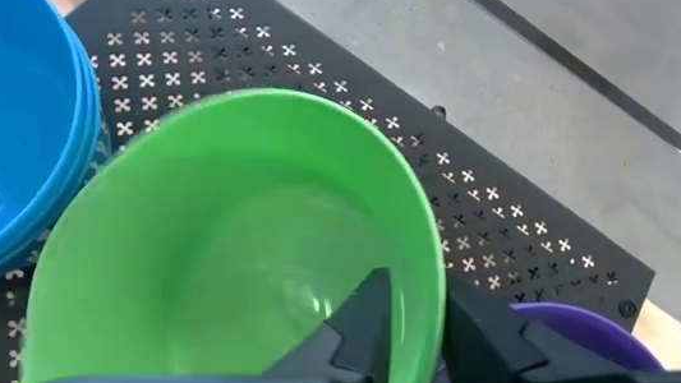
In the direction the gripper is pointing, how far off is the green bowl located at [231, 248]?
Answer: Approx. 3 centimeters
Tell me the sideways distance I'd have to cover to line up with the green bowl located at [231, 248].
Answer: 6 centimeters to the left
